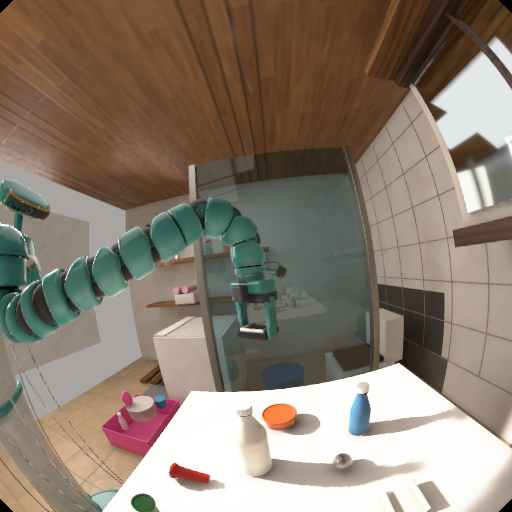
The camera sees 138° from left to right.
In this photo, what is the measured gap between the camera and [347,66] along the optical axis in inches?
39.03

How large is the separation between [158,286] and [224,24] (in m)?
3.37

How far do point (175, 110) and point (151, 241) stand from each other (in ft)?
5.18

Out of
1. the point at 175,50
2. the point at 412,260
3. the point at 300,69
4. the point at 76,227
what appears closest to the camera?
the point at 175,50

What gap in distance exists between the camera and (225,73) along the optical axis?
1065mm

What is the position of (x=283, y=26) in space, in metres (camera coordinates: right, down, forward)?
(0.158, -1.316, 0.696)

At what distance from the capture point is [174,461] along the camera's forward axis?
1.086 ft

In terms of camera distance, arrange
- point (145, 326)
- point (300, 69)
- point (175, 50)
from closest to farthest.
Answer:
point (175, 50), point (300, 69), point (145, 326)

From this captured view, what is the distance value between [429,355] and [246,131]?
9.289ft

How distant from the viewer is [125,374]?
96.13 inches

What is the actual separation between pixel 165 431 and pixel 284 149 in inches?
102.23

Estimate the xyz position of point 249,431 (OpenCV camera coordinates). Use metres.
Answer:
(-0.013, 0.341, 0.315)

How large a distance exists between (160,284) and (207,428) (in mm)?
3015

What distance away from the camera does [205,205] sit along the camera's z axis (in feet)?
1.38

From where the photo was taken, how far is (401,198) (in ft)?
5.84

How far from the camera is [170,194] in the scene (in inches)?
121.27

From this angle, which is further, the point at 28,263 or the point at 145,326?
the point at 145,326

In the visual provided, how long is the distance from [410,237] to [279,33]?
205.6 cm

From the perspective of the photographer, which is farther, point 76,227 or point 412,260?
point 76,227

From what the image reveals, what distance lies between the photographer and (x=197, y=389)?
5.434 ft

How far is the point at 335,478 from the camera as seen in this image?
0.812ft

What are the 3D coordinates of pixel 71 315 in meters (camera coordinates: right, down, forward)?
(-0.342, 0.110, 0.278)

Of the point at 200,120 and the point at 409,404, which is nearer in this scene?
the point at 409,404
